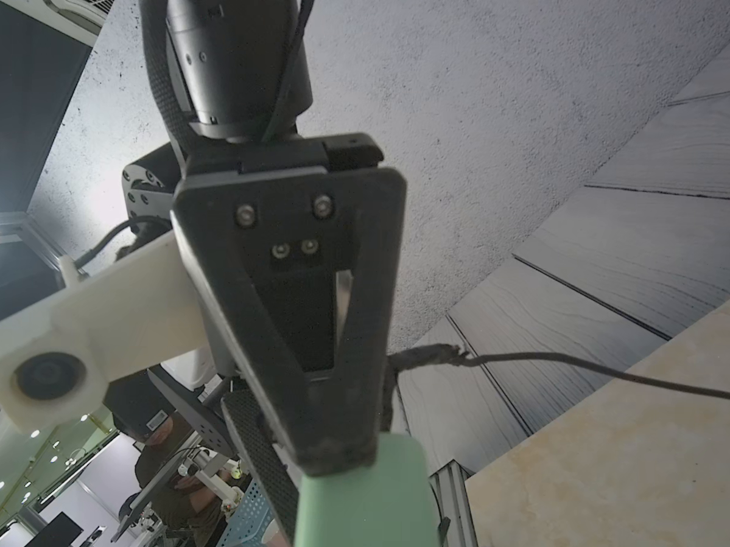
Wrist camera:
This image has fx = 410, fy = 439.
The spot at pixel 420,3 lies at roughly 64.5 cm from the camera.
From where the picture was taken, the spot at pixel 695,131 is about 64.5 cm away.
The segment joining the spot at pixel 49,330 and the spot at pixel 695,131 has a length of 76.9 cm.
